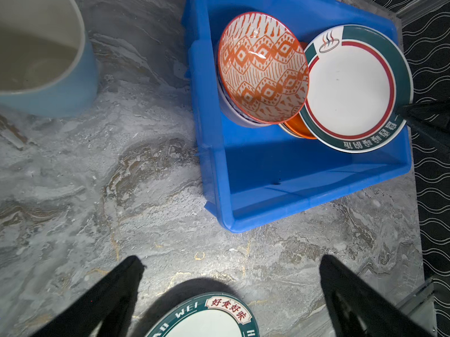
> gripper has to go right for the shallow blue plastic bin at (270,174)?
Yes.
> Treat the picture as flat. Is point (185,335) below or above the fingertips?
Below.
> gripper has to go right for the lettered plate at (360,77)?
Yes.
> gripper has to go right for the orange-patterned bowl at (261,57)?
Yes.
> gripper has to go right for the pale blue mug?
No.
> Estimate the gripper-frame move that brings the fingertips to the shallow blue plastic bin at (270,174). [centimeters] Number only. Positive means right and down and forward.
6.7, 7.4, 20.3
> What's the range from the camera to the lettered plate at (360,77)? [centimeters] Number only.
29.7
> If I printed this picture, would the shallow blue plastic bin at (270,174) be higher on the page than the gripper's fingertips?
Yes.
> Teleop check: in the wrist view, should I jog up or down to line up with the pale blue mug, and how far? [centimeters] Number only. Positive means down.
-7.7
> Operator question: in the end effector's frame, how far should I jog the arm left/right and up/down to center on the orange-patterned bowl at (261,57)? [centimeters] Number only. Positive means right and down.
4.3, -8.6
